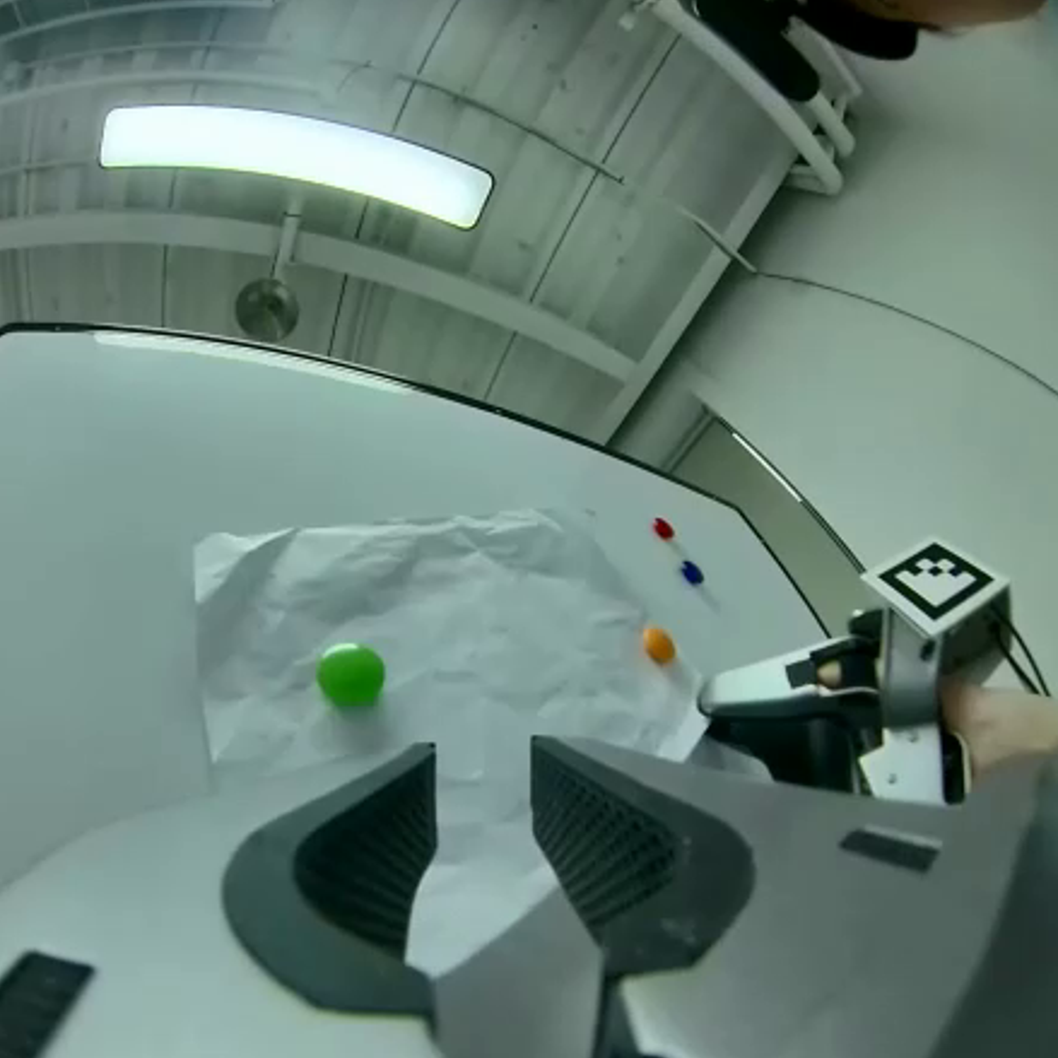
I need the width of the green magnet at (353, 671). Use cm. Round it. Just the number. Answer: 3
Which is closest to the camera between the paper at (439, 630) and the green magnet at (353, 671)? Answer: green magnet
